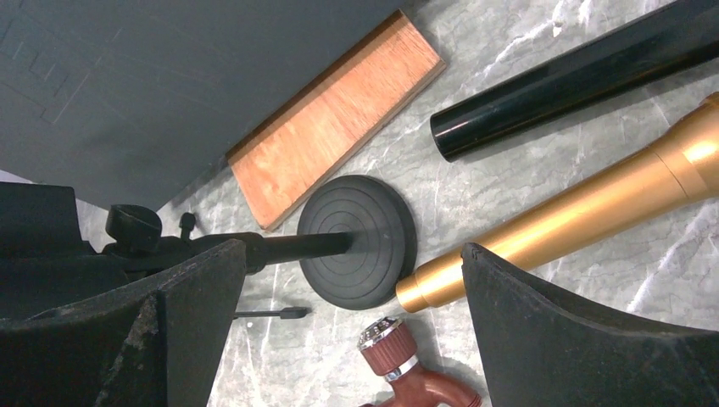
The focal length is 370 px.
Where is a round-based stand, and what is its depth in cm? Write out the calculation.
Pixel: (355, 207)
Endpoints: (352, 176), (363, 308)
Size in pixels = √((363 - 352)² + (308 - 176)²) = 132 px
Real size ≈ 10.5 cm
Depth = focal length × real size / size in pixels = 370 × 10.5 / 132 = 29.4 cm
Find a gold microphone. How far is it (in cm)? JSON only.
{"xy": [665, 177], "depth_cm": 17.5}
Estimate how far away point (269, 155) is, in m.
0.348
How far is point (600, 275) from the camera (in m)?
0.218
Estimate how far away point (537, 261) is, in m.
0.217
